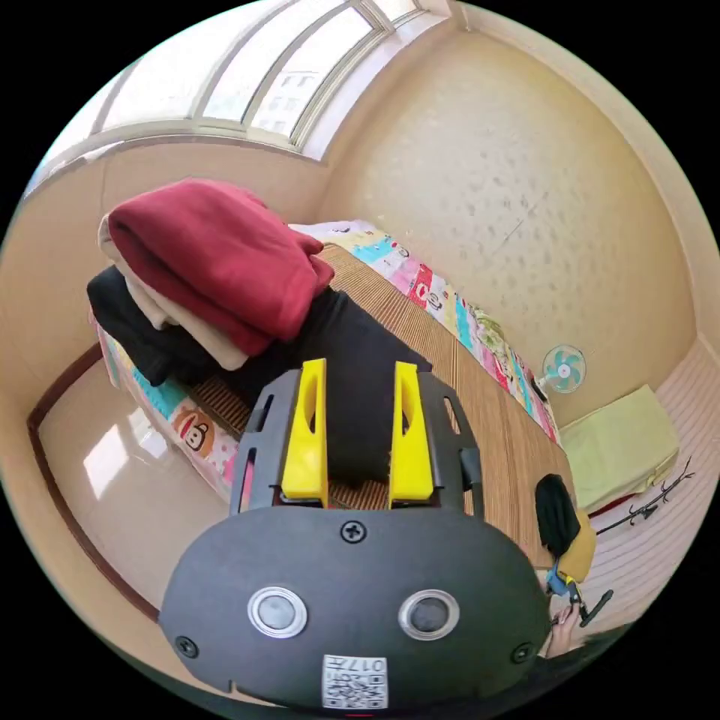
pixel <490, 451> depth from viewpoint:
0.7 meters
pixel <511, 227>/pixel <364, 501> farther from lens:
pixel <511, 227>
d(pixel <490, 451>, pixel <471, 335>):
0.9 meters
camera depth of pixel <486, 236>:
1.5 meters
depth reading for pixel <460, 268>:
1.7 meters
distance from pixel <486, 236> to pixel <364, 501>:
2.1 meters
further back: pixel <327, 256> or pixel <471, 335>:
pixel <471, 335>
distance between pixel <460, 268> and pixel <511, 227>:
0.6 meters
